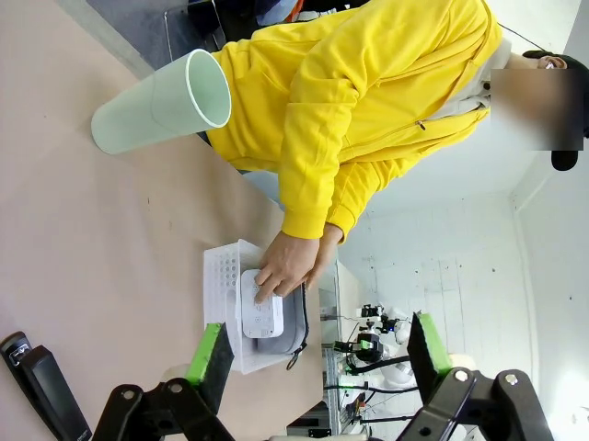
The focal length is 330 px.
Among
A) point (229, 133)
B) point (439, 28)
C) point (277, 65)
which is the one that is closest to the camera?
point (439, 28)

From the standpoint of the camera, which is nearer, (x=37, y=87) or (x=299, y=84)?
(x=37, y=87)

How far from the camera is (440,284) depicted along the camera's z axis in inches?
120.23

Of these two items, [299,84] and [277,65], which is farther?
[277,65]

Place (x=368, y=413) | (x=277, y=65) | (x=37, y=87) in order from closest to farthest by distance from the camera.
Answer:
(x=37, y=87) < (x=277, y=65) < (x=368, y=413)

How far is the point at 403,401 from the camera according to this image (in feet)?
8.904

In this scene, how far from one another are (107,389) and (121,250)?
170 mm

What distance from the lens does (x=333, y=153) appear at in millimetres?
534

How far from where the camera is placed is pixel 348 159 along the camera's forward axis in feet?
2.529

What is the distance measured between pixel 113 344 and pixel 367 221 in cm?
326.7

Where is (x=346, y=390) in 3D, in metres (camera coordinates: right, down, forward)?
(0.308, 0.997, 1.844)

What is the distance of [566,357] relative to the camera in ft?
6.440

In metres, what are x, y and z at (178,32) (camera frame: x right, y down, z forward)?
(-0.783, -1.288, 1.867)

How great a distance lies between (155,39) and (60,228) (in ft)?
6.037

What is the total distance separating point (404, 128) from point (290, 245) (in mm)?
359

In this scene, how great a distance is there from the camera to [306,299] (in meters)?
1.050

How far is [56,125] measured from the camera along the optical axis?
0.287m

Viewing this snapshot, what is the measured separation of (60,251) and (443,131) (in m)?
0.737

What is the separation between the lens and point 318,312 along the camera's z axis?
115.2 cm

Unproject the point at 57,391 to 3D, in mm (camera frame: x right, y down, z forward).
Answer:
(-196, 137, 200)

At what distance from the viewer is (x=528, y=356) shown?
2.500 m

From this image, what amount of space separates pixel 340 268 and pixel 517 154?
1.840 m

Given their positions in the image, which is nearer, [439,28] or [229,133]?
[439,28]
